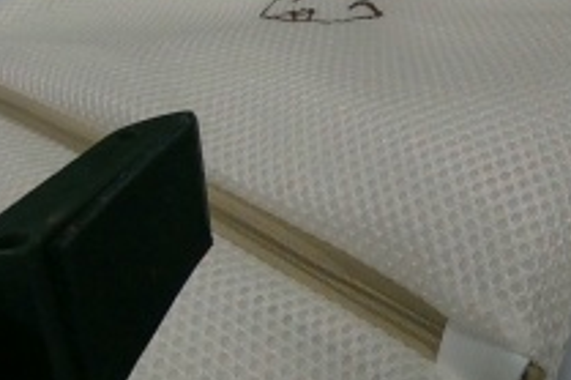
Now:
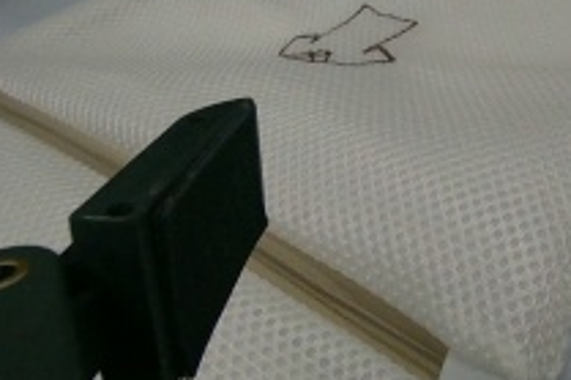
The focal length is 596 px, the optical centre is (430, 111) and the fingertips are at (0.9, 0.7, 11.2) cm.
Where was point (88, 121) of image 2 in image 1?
[60, 98]
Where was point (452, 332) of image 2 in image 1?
[449, 301]
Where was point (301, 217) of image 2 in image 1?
[286, 187]
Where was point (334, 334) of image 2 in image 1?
[326, 309]
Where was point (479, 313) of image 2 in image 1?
[478, 280]
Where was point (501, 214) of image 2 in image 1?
[497, 173]
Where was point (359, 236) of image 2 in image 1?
[347, 204]
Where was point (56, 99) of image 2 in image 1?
[26, 77]
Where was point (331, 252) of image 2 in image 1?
[319, 223]
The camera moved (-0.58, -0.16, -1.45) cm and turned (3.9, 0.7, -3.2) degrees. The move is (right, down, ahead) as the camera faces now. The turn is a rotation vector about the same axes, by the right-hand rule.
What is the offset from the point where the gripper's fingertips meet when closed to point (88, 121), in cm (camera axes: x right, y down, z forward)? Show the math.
Match in image 1: (60, 98)
Lens distortion: small
Corrected for the turn = (60, 98) rotated by (-3.9, -0.7, 3.2) degrees = (50, 118)
Shift in x = 50 - 88 = -38 px
Pixels from centre = 50 - 430 = -380 px
Depth = (focal length * move right - pixels from centre * move ahead) / shift = (596 * (-0.58) - (-380) * (-1.45)) / (-38) = (-345.68 - 551) / (-38) = -896.68 / (-38) = 23.6 cm
Right of the camera ≈ -13.7 cm
Down from the camera ≈ 0.4 cm
From the fingertips = (right, down, depth) - fingertips = (-13.7, 0.4, 23.6) - (0.9, 0.7, 11.2) = (-14.6, -0.3, 12.4) cm
If I closed now, would that point be between the fingertips? no
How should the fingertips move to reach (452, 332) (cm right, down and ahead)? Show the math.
Match in image 1: (449, 301)
Lens distortion: small
Corrected for the turn = (449, 301) rotated by (-3.9, -0.7, 3.2) degrees = (430, 347)
Shift in x = 430 - 452 = -22 px
Pixels from centre = 430 - 430 = 0 px
Depth = (focal length * move right - pixels from centre * move ahead) / shift = (596 * (-0.58) - 0 * (-1.45)) / (-22) = (-345.68 - 0) / (-22) = -345.68 / (-22) = 15.7 cm
Right of the camera = (x - centre x) * depth / focal length = (452 - 430) * 15.7 / 596 = 0.6 cm
Down from the camera = (y - centre y) * depth / focal length = (332 - 111) * 15.7 / 596 = 5.8 cm
From the fingertips = (right, down, depth) - fingertips = (0.6, 5.8, 15.7) - (0.9, 0.7, 11.2) = (-0.3, 5.1, 4.5) cm
If I closed now, would that point be between the fingertips? no
